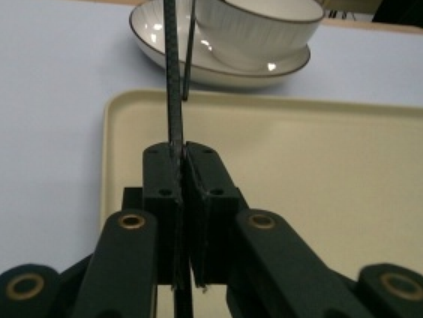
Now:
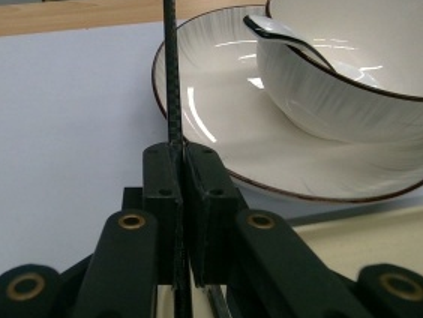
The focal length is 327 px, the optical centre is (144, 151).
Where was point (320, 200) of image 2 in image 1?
[212, 71]
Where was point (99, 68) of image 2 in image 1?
[98, 21]
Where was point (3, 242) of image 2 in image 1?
[18, 80]
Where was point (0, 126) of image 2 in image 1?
[26, 35]
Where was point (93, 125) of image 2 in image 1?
[87, 44]
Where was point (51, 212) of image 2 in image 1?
[51, 73]
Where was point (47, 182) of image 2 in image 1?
[51, 61]
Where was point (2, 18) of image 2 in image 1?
out of view
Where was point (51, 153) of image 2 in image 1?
[57, 51]
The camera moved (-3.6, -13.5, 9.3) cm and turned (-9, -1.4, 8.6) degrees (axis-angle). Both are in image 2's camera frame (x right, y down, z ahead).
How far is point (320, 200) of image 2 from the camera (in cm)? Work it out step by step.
Same point in image 1: (212, 71)
Lens distortion: small
Corrected for the turn = (212, 71) rotated by (9, 1.4, -8.6) degrees = (207, 3)
Parallax in y = 3 - 200 = -197 px
Pixels from centre = 3 - 151 = -148 px
Depth = (focal length · move down - pixels from centre · move ahead) / parallax = (327 · (-13.5) - (-148) · 9.3) / (-197) = (-4414.5 - (-1376.4)) / (-197) = -3038.1 / (-197) = 15.4 cm
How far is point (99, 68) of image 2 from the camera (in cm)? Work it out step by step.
Same point in image 1: (98, 21)
Lens distortion: small
Corrected for the turn = (98, 21) rotated by (9, 1.4, -8.6) degrees = (79, -33)
Parallax in y = -33 - 68 = -101 px
Pixels from centre = -33 - 151 = -184 px
Depth = (focal length · move down - pixels from centre · move ahead) / parallax = (327 · (-13.5) - (-184) · 9.3) / (-101) = (-4414.5 - (-1711.2)) / (-101) = -2703.3 / (-101) = 26.8 cm
